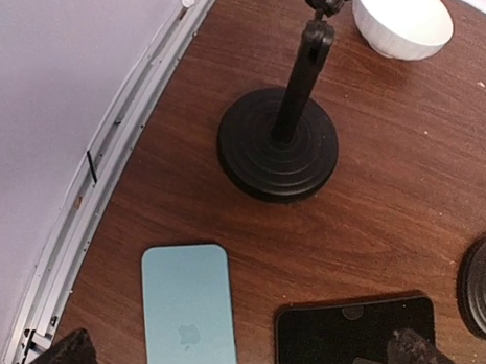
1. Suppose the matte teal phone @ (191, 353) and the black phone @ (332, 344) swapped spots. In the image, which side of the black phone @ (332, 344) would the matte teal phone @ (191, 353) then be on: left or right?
right
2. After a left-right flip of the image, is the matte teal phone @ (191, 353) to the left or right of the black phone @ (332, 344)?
right
